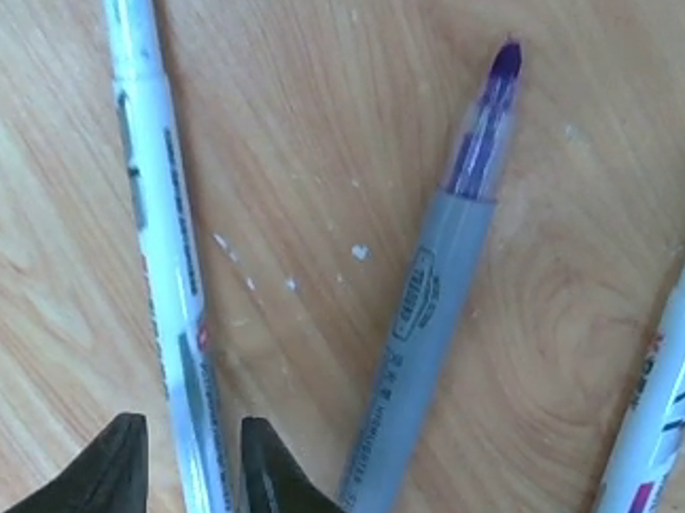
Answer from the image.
The camera sees the surface at x=531, y=132 at a depth of 15.0 centimeters.
The camera sees the surface at x=336, y=3 at a depth of 14.6 centimeters.
In camera coordinates, the surface at x=107, y=183 has a depth of 15.6 centimeters.
The surface at x=497, y=401 is at a depth of 16.4 centimeters.
